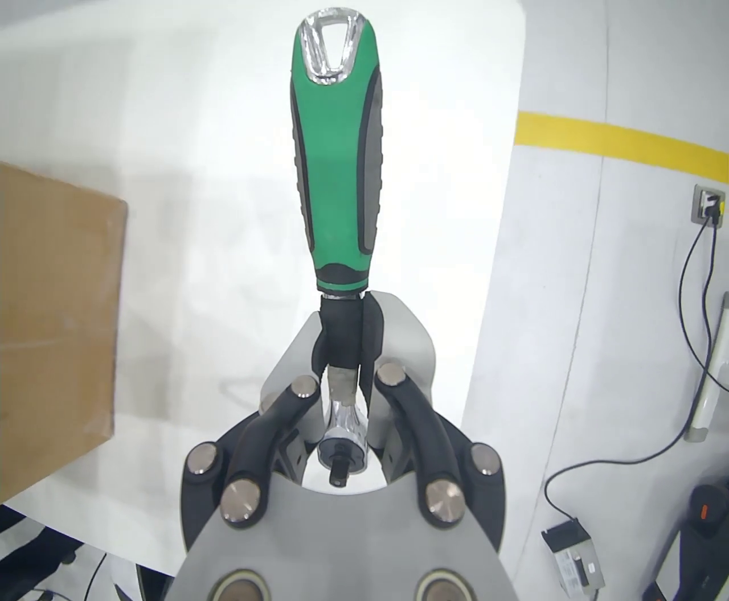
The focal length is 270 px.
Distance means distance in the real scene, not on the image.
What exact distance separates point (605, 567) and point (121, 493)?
1345mm

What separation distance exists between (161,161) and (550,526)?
1254mm

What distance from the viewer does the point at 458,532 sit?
53 mm

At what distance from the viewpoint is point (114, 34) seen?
211mm

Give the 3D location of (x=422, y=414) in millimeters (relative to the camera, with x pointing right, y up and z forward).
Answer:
(17, -30, 75)

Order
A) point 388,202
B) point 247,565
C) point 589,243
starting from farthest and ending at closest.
point 589,243 > point 388,202 > point 247,565

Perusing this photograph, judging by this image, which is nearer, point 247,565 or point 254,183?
point 247,565

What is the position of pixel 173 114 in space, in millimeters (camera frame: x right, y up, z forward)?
(-155, 162, 217)

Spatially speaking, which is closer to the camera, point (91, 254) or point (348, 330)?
point (348, 330)

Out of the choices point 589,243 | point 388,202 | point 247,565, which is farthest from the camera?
point 589,243

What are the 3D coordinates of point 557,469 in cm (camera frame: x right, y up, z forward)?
(59.2, -48.6, 79.3)

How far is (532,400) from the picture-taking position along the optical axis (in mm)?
785

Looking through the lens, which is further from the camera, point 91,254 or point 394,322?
point 91,254

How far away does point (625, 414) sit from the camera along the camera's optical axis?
2.491 ft

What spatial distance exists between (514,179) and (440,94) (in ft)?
2.24

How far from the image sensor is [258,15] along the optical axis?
0.20 metres

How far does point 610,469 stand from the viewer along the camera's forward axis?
775 millimetres

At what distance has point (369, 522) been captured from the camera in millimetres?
55

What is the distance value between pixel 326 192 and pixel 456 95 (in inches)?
7.51

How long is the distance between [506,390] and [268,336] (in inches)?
30.80

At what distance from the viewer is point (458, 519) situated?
5.3cm

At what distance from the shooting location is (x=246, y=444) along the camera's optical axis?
69 millimetres

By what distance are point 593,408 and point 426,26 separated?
99.5cm
